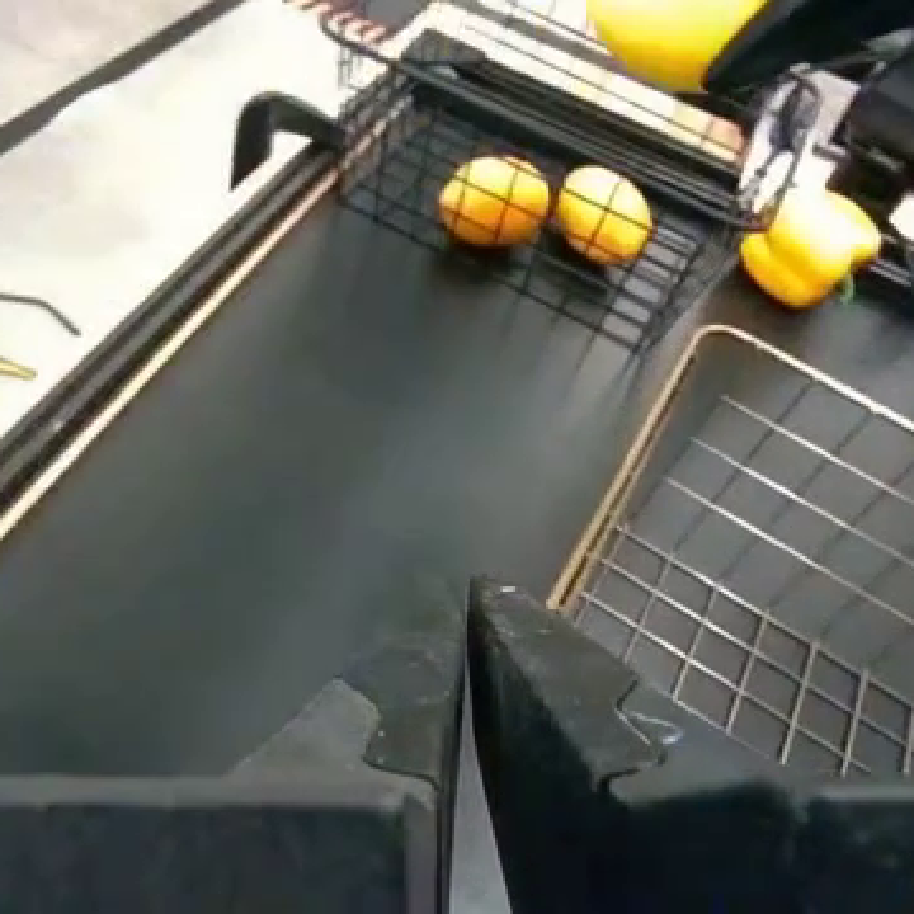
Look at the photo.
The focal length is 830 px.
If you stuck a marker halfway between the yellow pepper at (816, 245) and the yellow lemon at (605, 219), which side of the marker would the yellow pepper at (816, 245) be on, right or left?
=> right
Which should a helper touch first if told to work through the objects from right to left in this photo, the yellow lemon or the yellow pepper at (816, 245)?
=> the yellow pepper
